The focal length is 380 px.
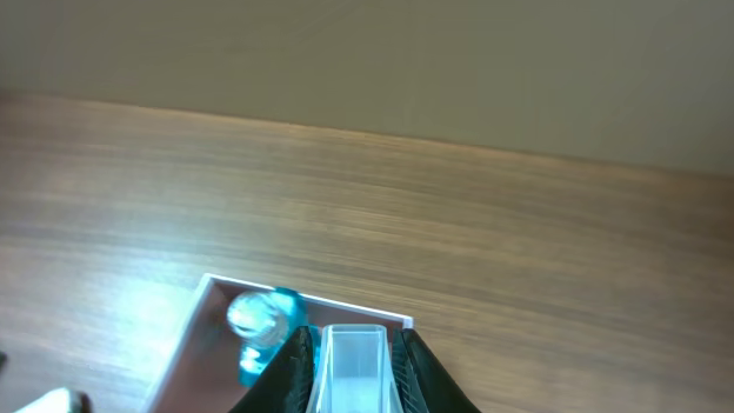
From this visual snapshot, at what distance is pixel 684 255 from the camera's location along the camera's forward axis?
0.453m

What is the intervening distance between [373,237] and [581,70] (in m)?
0.304

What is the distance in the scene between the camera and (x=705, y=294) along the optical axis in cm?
42.6

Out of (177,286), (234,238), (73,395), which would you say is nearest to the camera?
(73,395)

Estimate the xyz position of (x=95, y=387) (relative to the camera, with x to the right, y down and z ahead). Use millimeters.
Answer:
(-278, 186, 384)

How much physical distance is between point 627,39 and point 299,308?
0.413 meters

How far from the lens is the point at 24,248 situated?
47.7cm

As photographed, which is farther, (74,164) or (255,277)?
(74,164)

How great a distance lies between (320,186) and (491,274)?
245mm

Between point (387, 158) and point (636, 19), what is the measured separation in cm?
31.2

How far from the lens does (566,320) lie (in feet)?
1.354

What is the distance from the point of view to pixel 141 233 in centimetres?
48.5

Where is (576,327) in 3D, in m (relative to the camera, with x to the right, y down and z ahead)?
(0.224, 0.129, 0.409)

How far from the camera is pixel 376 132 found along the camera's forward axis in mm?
573

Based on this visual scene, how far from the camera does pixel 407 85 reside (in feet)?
1.605

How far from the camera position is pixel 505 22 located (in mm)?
397

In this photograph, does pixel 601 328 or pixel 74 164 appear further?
pixel 74 164

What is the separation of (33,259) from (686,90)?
0.797 metres

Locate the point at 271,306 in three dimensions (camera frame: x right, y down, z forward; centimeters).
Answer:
(-6.8, 7.1, 26.8)

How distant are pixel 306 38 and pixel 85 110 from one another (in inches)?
16.97

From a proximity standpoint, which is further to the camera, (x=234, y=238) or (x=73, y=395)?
(x=234, y=238)

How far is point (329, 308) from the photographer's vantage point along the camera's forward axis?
343mm

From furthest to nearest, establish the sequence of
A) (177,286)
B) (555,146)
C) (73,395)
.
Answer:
(555,146)
(177,286)
(73,395)
